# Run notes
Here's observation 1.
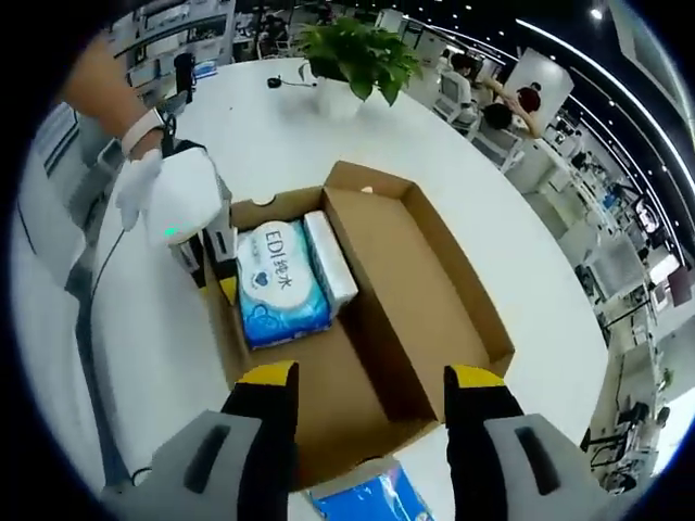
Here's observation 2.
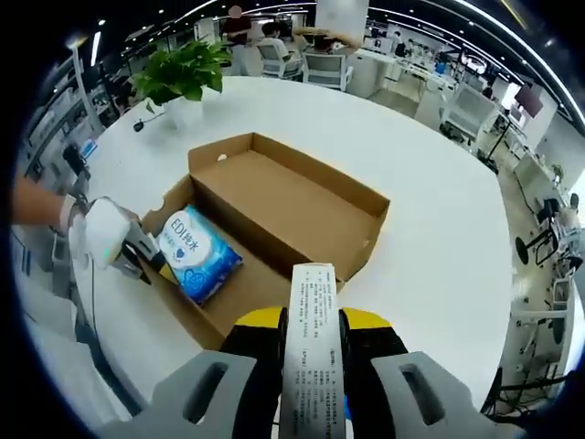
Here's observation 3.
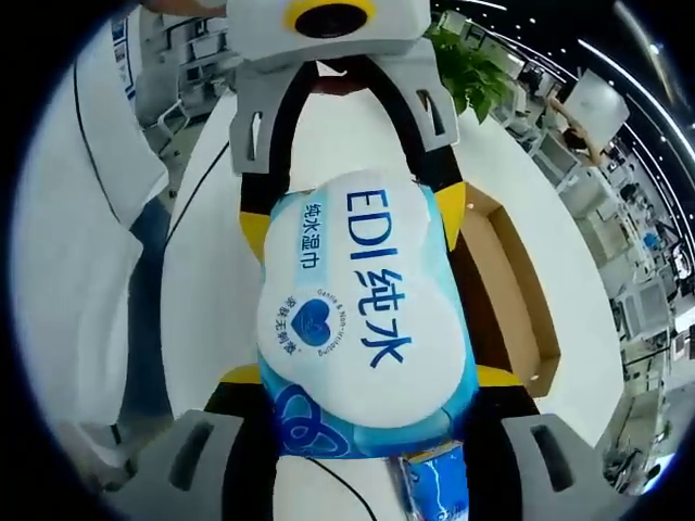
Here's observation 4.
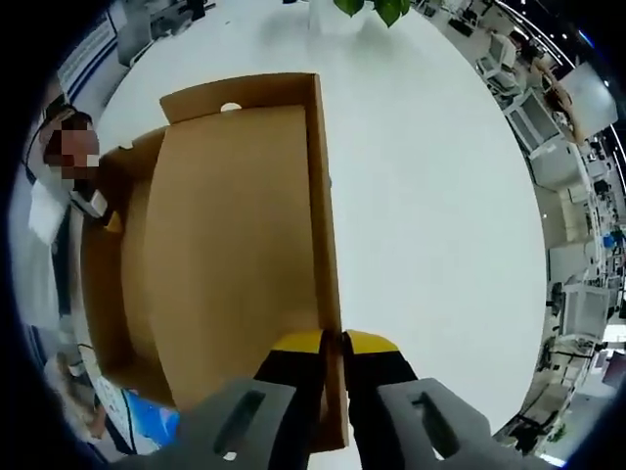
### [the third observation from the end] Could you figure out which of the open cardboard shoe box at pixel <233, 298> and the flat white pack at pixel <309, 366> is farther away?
the open cardboard shoe box

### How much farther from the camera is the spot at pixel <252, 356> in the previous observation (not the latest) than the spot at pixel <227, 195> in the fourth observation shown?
0.102 m

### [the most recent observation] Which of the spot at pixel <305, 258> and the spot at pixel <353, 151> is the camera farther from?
the spot at pixel <353, 151>

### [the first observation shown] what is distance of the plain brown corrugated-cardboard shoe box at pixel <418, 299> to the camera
0.247 m

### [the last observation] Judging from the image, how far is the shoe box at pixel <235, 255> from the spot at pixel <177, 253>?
0.053 m

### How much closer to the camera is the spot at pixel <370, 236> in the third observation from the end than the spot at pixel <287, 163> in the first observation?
0.161 m

